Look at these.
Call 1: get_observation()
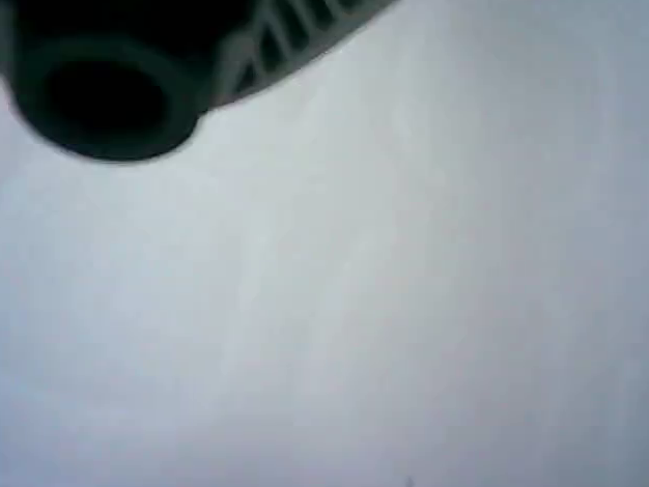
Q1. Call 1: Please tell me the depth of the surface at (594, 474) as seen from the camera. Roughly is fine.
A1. It's 26cm away.

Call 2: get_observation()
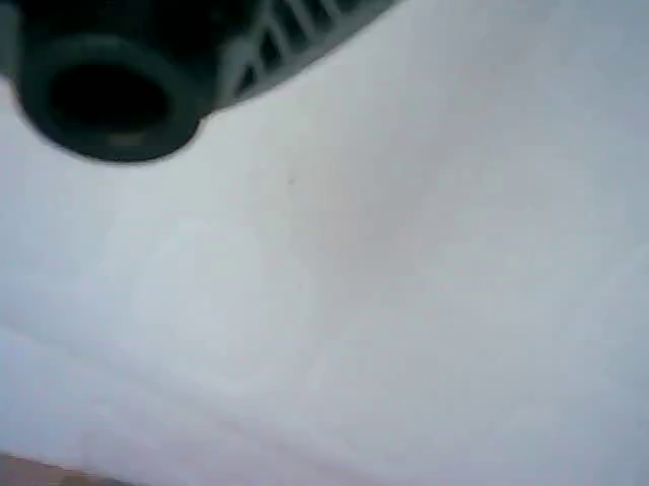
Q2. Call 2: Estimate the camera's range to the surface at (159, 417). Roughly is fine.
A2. The camera is 27cm from the surface at (159, 417).

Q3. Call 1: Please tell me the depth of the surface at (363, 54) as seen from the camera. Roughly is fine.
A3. It's roughly 21cm from the lens.

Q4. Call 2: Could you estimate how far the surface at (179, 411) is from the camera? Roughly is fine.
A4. Close to 27cm.

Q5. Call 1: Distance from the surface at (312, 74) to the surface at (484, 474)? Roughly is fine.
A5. The distance is about 23cm.

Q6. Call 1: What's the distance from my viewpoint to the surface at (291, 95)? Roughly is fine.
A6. Maybe 22cm.

